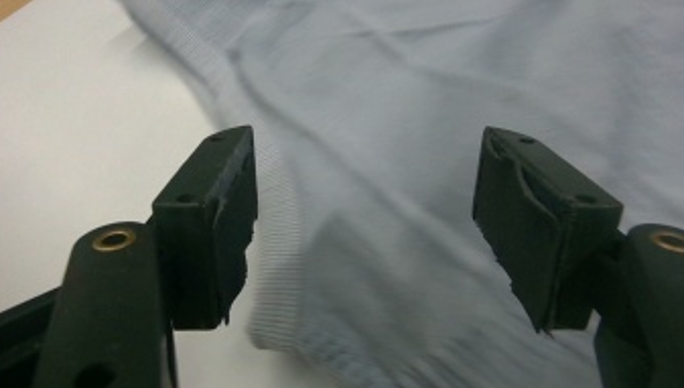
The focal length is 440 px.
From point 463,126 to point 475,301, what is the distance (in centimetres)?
6.2

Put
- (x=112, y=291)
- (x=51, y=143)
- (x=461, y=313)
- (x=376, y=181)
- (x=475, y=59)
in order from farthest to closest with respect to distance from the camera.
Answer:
1. (x=51, y=143)
2. (x=475, y=59)
3. (x=376, y=181)
4. (x=461, y=313)
5. (x=112, y=291)

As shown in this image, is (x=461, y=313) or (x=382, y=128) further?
(x=382, y=128)

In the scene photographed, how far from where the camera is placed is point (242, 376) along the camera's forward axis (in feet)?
0.42

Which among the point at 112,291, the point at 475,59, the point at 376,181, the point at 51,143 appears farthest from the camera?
the point at 51,143

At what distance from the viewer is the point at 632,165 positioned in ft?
0.45

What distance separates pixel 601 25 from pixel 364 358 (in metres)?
0.15

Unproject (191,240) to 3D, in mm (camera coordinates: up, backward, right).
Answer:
(-8, -76, -26)

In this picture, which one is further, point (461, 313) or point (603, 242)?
point (461, 313)

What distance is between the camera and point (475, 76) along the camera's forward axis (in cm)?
16.8

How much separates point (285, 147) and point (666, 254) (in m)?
0.12

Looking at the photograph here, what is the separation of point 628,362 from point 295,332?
0.09 meters

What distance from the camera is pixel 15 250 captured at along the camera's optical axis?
0.552ft

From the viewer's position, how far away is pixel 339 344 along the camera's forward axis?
0.12m

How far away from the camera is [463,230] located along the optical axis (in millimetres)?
137

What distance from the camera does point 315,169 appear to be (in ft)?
0.52

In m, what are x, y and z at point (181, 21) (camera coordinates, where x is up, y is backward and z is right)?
(0.083, -0.206, -0.077)

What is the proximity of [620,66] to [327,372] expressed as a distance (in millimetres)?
145

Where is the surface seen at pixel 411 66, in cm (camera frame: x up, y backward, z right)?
(5.2, -17.7, 2.8)

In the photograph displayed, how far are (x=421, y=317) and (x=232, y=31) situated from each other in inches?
6.13

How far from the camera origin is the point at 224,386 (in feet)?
0.42

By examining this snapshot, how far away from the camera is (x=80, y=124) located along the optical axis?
20.0 cm

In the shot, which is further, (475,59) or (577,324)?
(475,59)
